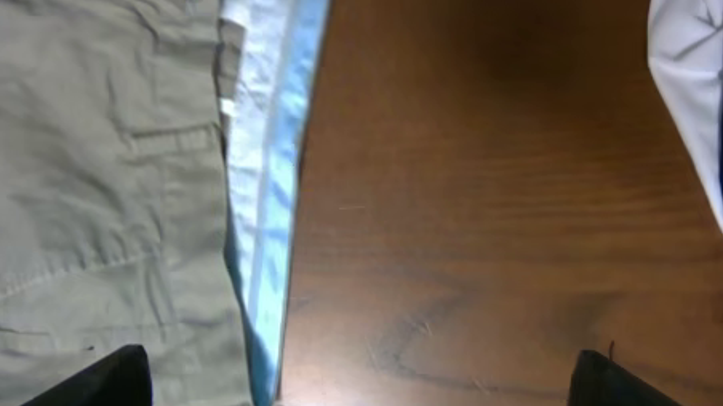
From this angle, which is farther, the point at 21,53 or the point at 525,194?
the point at 21,53

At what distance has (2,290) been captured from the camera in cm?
30.7

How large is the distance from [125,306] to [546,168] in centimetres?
24.5

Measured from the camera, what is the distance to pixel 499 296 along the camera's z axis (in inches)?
10.68

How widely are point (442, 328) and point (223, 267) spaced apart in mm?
124

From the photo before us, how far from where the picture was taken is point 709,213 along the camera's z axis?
0.258 metres

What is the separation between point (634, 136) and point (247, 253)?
21.3 centimetres

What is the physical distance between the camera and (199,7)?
29.2 centimetres

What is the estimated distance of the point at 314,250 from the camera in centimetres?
28.4

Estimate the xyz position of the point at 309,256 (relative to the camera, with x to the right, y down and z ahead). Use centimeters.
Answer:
(-2.8, 2.9, 28.4)

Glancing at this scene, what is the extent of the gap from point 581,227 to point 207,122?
210 millimetres

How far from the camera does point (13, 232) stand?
306 millimetres

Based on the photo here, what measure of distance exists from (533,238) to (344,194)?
0.102 metres

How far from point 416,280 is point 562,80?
0.129 metres

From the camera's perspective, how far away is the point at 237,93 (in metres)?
0.289

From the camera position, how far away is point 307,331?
0.284 meters

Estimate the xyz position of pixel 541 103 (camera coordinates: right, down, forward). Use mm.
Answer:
(93, -52, 269)

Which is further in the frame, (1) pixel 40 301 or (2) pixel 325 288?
(1) pixel 40 301

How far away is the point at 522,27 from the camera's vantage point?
0.886 feet

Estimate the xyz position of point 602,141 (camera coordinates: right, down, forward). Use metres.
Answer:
(0.123, -0.032, 0.265)

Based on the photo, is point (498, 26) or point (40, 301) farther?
point (40, 301)
